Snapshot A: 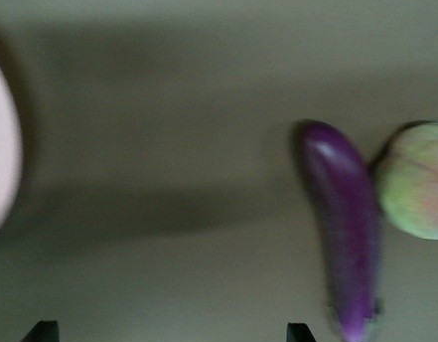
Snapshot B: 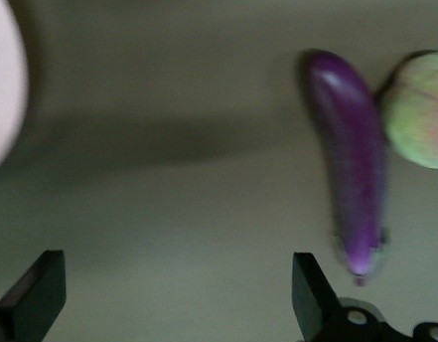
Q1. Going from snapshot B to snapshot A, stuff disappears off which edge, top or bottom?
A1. Bottom.

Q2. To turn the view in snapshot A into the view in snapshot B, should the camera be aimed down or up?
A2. Down.

